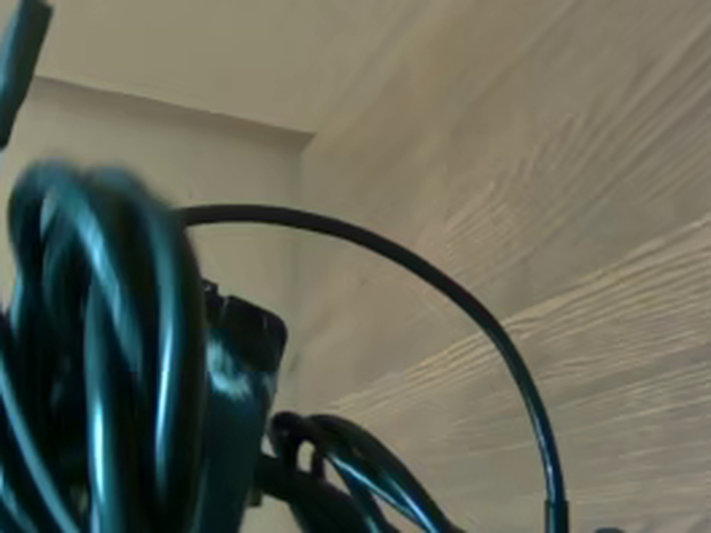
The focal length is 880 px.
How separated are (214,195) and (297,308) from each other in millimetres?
187

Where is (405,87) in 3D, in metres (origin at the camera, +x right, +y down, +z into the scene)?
(0.050, -0.189, 0.925)

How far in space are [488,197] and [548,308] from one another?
0.434 ft

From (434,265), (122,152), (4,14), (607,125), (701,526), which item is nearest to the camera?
(701,526)

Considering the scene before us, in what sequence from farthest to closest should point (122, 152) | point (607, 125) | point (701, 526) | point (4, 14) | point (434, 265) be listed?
point (122, 152)
point (4, 14)
point (434, 265)
point (607, 125)
point (701, 526)

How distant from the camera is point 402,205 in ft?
2.933

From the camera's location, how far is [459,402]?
0.745 m

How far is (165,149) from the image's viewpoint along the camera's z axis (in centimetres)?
114.3

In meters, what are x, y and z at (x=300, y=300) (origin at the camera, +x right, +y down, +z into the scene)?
(-0.074, 0.043, 1.138)

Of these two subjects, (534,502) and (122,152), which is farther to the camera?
(122,152)

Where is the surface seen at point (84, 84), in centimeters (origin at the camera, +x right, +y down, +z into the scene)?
(-33.9, -22.8, 106.0)

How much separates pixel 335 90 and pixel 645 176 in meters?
0.559

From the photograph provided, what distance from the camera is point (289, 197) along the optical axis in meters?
1.193

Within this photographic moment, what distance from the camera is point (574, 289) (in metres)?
0.626

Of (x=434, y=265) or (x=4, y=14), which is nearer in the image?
(x=434, y=265)

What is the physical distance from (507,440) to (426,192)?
272 mm

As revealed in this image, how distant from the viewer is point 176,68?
3.375 ft

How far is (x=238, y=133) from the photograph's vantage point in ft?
3.904

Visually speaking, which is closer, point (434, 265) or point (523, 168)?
point (523, 168)

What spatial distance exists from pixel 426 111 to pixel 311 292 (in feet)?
1.062

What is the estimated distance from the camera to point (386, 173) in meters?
0.939

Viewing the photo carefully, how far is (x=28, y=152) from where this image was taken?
1068 mm

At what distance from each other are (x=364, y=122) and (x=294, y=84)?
109 mm
